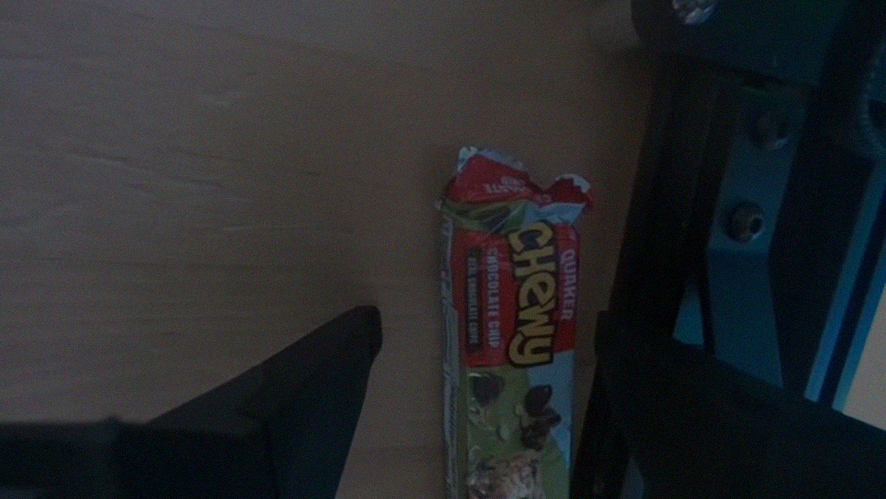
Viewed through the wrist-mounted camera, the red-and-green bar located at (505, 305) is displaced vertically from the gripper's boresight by 0.9 cm up.
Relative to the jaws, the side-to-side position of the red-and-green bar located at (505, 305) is 0.3 cm to the right.
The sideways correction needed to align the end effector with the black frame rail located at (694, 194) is 4.4 cm to the right.
